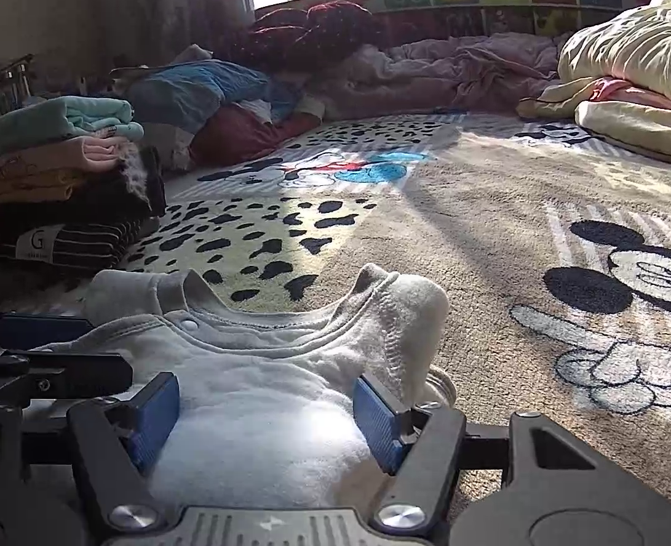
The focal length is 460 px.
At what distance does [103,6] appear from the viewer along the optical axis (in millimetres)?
1746

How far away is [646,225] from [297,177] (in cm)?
45.1

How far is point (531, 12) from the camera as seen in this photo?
1239 millimetres

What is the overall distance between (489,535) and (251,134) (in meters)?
0.898

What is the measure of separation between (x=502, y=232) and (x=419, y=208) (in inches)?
4.07

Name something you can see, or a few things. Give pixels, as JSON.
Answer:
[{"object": "rounded sleeve", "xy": [414, 315]}]

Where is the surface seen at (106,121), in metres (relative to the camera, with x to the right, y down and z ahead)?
(-0.246, -0.168, 0.436)

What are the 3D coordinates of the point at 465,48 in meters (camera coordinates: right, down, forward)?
(0.378, -0.612, 1.130)

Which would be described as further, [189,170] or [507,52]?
[507,52]

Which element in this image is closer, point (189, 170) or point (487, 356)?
point (487, 356)

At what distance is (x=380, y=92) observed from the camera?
1134 millimetres

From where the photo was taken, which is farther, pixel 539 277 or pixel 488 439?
pixel 539 277

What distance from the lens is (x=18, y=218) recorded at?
0.378 meters

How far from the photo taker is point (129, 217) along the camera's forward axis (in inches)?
16.85

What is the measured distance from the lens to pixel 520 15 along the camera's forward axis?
1258mm

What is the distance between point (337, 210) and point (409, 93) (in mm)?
776

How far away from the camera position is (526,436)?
78 millimetres

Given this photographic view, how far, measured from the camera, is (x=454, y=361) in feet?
0.787
